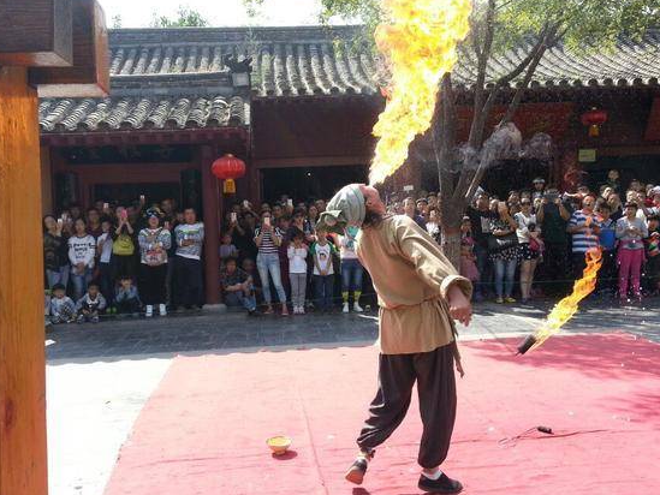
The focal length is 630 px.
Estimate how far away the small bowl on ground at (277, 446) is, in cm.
394.3
